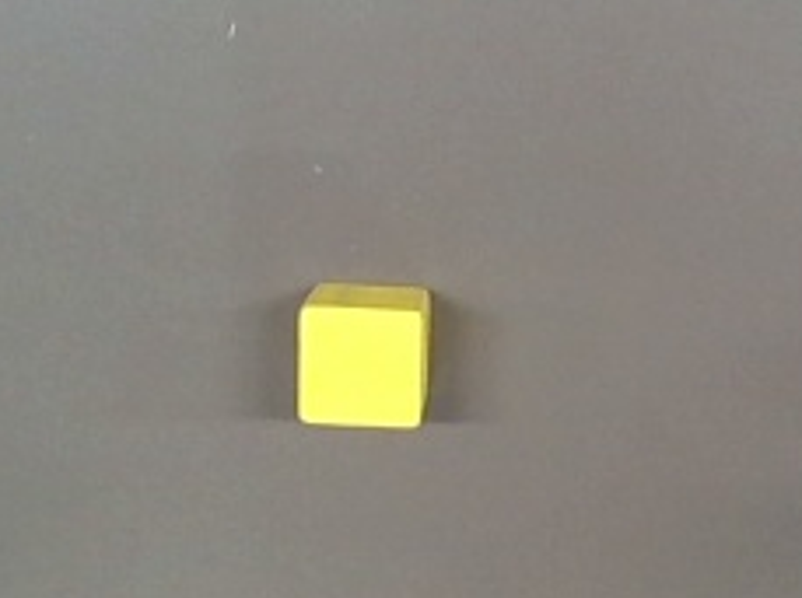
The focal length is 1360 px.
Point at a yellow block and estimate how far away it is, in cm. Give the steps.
Pixel: (365, 358)
Endpoints: (364, 285), (364, 428)
Size in the image = 428 − 285 = 143 px
True size ≈ 5.9 cm
Depth = focal length × true size ÷ size in the image = 1360 × 5.9 ÷ 143 = 56.1 cm
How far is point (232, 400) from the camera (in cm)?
59.6
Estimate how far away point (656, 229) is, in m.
0.582
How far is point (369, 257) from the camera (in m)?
0.584
